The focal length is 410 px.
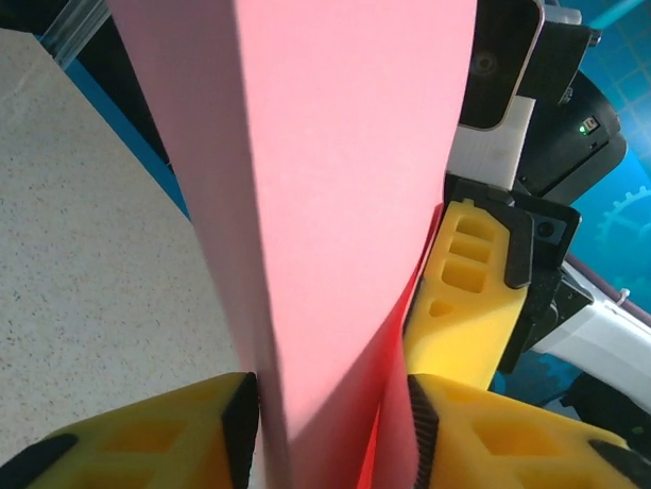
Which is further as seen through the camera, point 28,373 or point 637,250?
point 637,250

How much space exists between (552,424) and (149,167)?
0.713 meters

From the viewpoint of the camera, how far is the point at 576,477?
0.183 ft

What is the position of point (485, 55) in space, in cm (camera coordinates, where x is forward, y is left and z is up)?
(13.0, -5.1, 6.0)

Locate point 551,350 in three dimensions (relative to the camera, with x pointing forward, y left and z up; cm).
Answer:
(29.2, -16.1, -7.5)

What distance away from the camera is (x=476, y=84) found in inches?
5.35

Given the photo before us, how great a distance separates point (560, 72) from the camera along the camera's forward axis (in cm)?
13.2

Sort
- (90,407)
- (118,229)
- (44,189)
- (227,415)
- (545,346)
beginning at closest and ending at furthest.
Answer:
(227,415), (545,346), (90,407), (44,189), (118,229)

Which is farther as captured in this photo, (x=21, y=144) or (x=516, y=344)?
(x=21, y=144)

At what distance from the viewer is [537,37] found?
0.125 metres

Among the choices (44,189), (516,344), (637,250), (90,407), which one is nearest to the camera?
(516,344)

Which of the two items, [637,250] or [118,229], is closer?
[118,229]

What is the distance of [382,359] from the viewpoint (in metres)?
0.093

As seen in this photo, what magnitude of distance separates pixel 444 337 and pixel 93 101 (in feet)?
2.433

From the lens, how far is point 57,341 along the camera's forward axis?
391mm

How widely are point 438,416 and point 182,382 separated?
1.552 feet

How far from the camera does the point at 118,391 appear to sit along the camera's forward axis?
41.2 cm

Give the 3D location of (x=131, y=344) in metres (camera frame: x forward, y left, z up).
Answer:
(0.456, 0.215, -0.111)

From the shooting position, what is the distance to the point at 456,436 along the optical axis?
6.4 cm

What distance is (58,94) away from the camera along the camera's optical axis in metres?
0.592

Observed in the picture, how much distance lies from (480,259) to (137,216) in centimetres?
56.2

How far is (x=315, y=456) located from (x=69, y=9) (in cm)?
80.0

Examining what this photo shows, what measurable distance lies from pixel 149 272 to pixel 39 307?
15.3 cm
